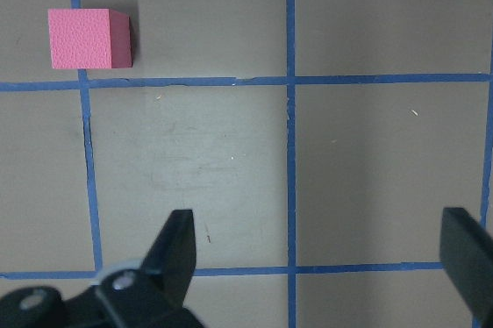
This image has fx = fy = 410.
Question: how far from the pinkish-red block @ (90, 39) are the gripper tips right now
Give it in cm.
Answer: Distance from the claw tips to the pinkish-red block @ (90, 39) is estimated at 34.4 centimeters.

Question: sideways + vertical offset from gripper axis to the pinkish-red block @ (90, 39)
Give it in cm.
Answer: Aligning the claw with the pinkish-red block @ (90, 39) in the tool frame takes 21.4 centimeters left and 6.2 centimeters up.

